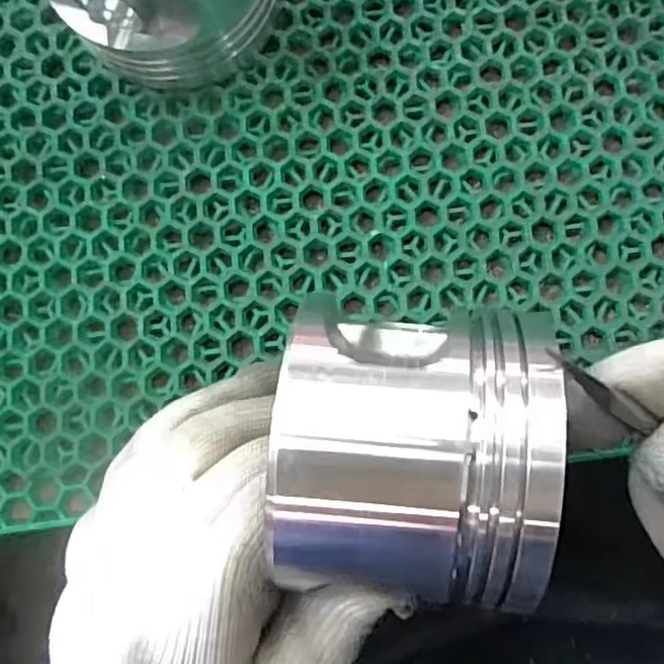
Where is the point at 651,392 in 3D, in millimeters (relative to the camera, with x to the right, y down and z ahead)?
(77, 14, 146)

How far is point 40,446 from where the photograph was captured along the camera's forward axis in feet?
0.769

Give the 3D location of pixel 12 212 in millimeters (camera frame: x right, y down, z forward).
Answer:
(-117, -45, 248)

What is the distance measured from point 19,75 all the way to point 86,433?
5.53 inches

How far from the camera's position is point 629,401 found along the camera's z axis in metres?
0.150

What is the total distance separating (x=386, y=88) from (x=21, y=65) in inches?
5.55

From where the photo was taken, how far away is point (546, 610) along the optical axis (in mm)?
301

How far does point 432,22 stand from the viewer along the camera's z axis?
23.8cm

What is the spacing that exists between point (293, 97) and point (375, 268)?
0.073m

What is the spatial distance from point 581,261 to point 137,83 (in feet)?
0.592

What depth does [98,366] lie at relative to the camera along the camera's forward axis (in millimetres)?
237

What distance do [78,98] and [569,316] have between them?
20.2cm

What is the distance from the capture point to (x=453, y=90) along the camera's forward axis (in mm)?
232

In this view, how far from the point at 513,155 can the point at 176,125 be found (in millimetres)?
127

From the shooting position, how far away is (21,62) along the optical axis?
256 mm

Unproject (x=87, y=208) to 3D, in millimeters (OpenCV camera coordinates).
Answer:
(-89, -46, 245)

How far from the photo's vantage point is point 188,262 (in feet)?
0.789

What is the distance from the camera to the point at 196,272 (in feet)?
0.778
